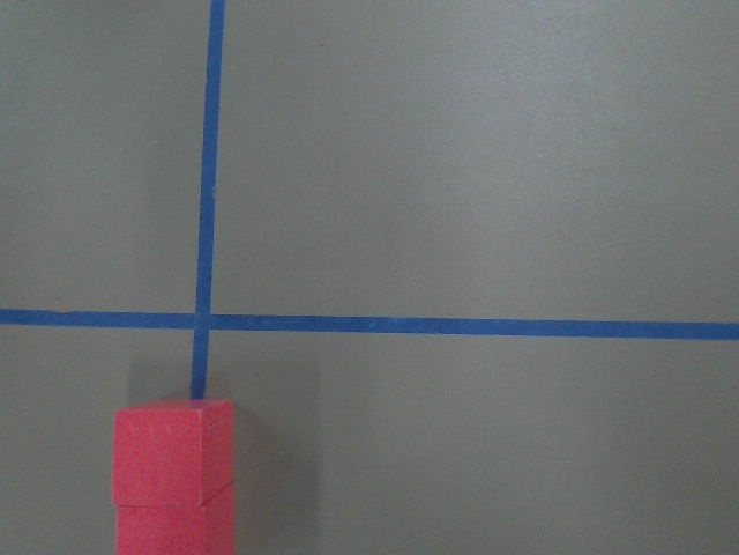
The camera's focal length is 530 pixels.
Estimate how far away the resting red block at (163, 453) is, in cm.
29.6
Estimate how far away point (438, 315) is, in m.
0.332
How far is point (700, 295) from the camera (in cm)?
32.0
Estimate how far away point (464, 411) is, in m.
0.324
